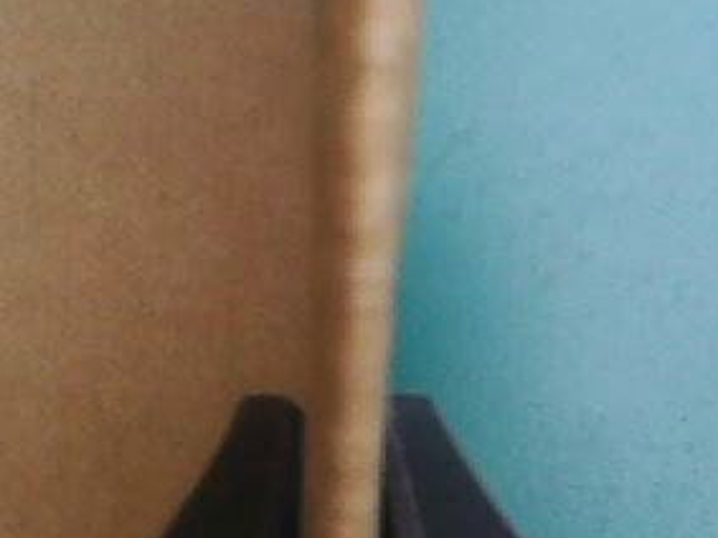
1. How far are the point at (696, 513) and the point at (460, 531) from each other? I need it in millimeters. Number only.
232
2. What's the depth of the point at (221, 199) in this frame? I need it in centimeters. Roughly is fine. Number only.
16
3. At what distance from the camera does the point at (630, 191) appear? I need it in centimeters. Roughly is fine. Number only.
33
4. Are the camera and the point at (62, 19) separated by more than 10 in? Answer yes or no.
no
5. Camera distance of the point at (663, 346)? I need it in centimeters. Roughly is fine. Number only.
32
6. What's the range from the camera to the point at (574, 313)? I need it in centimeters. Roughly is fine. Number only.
33
